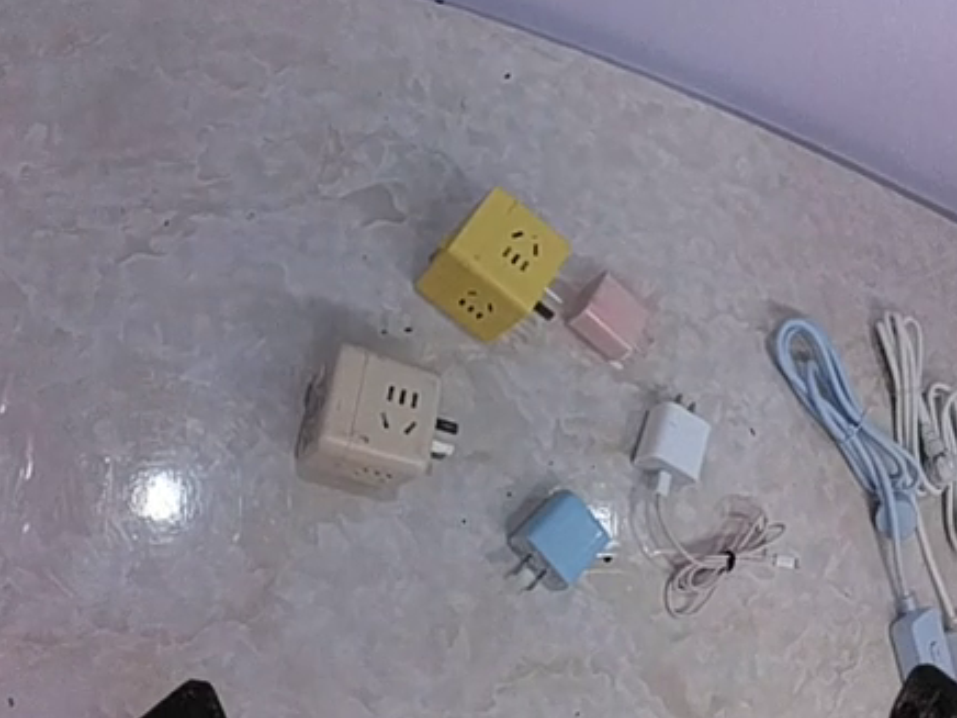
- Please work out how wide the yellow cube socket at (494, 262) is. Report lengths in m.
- 0.061 m
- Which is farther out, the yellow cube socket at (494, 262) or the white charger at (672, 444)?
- The white charger
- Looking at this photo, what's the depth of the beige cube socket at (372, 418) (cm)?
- 36.6 cm
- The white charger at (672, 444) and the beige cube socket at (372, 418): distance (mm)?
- 210 mm
